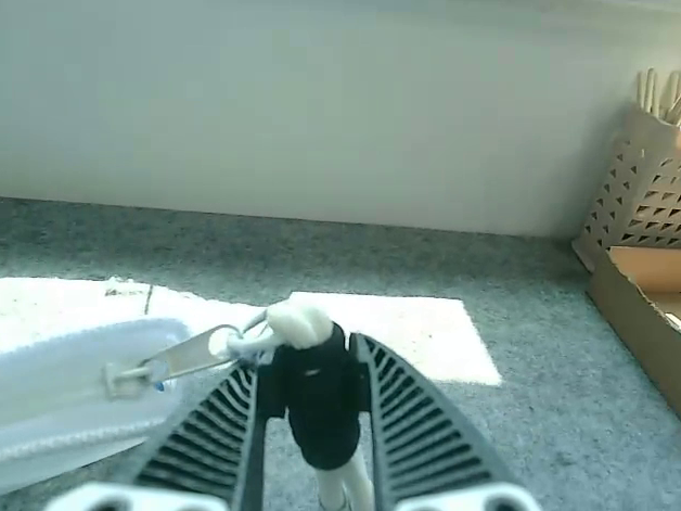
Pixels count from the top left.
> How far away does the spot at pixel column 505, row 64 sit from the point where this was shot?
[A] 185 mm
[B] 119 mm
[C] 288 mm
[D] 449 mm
[D]
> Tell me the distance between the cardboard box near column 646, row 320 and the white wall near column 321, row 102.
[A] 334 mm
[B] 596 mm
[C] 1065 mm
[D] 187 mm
[A]
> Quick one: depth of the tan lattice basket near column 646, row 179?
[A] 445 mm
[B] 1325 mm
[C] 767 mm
[A]
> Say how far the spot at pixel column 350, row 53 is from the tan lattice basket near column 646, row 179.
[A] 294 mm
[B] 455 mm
[A]
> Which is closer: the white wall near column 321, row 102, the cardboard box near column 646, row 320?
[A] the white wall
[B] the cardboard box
[B]
